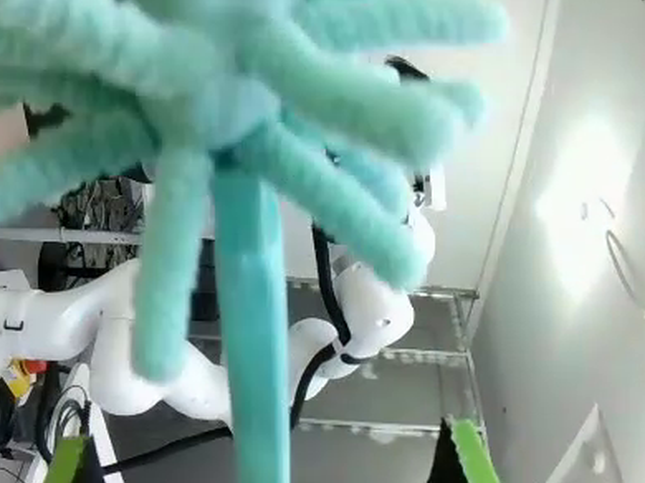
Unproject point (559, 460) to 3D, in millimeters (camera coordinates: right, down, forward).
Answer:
(1175, 1037, 2633)

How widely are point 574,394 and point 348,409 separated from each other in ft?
4.509

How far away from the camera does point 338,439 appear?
328.2 centimetres

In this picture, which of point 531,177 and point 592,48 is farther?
point 531,177

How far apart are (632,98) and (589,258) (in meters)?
0.777

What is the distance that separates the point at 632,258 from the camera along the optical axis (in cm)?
221.3

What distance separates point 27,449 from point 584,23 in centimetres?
298.9

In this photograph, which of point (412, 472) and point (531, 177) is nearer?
point (412, 472)

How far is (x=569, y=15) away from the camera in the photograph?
292.3cm

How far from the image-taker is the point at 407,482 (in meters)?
3.075

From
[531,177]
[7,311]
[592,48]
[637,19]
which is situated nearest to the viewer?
[7,311]

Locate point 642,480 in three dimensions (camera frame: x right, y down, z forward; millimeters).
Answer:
(1220, 859, 1902)

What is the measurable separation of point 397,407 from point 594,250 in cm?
154.1

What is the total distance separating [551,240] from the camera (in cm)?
312.0

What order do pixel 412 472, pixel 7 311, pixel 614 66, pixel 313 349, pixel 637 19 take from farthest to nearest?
pixel 412 472 → pixel 614 66 → pixel 637 19 → pixel 313 349 → pixel 7 311

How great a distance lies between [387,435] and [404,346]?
731 mm

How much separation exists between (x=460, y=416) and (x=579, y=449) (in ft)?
3.452

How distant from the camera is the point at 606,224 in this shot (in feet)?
8.120

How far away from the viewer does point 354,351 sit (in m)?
0.884

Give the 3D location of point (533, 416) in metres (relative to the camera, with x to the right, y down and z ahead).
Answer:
(1.167, 0.929, 3.049)

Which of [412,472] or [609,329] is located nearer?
[609,329]

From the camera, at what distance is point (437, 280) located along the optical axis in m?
4.294

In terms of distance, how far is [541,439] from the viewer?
2.886 meters
